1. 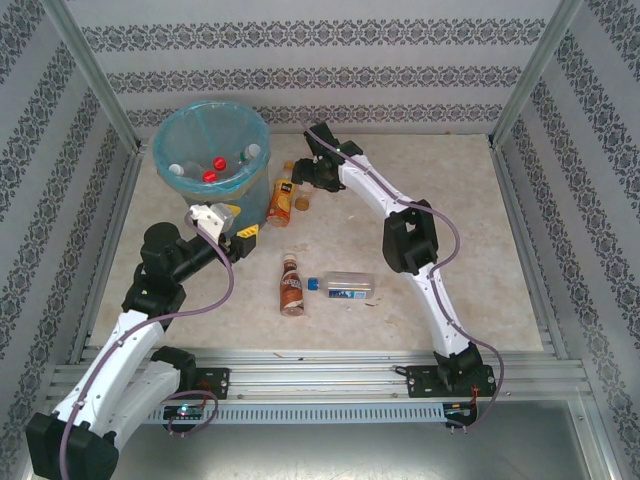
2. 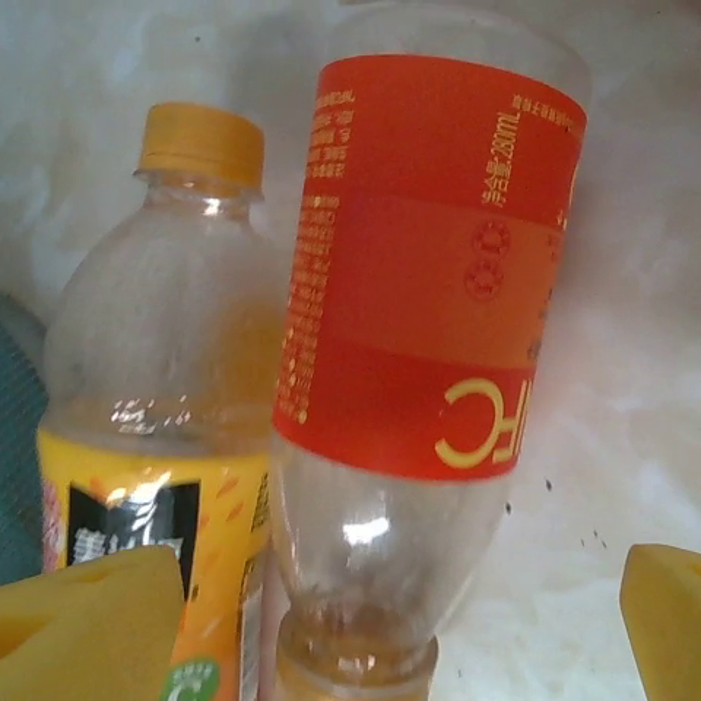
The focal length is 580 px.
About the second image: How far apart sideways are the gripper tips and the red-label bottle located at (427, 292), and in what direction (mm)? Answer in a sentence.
I need to move sideways to line up with the red-label bottle located at (427, 292), and the move is 5 mm to the right.
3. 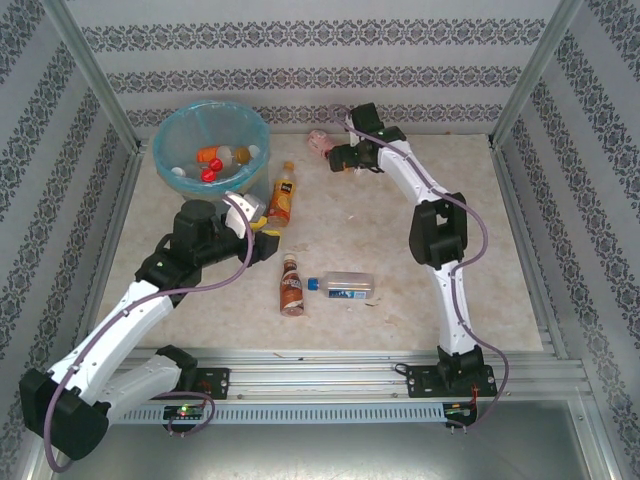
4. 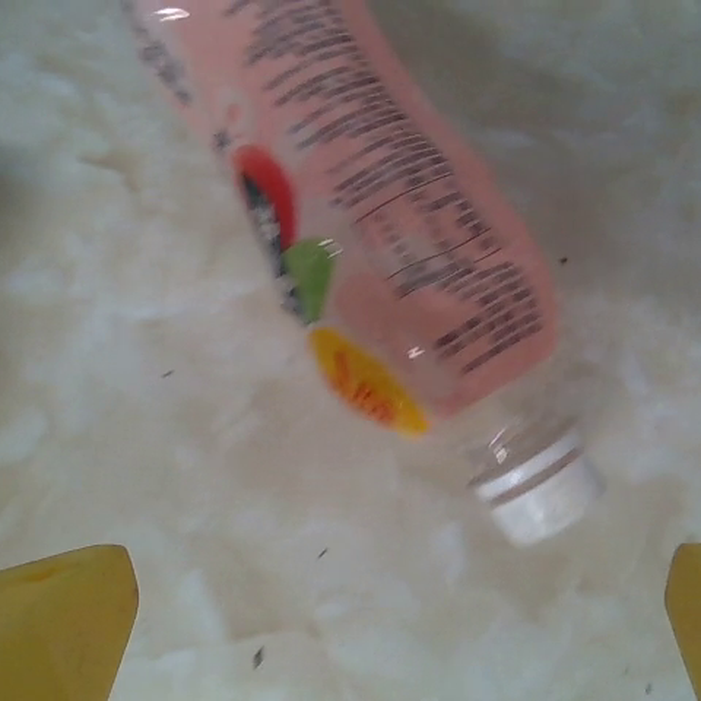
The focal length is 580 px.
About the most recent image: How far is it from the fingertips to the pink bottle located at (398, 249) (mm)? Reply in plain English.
Distance from the fingertips to the pink bottle located at (398, 249): 73 mm.
